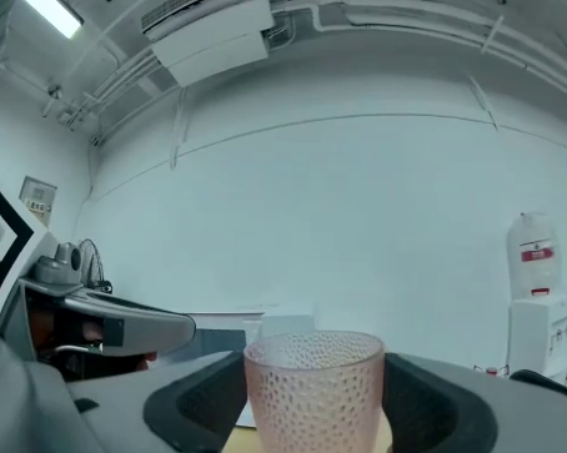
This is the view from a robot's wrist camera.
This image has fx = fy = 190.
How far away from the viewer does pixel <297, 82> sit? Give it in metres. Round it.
1.35 metres
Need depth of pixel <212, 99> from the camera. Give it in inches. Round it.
63 inches
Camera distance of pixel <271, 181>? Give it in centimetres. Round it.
115 centimetres
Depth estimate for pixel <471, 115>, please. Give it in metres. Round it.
0.90 metres
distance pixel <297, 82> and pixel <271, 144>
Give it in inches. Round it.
25 inches
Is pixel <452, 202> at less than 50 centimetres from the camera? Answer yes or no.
No
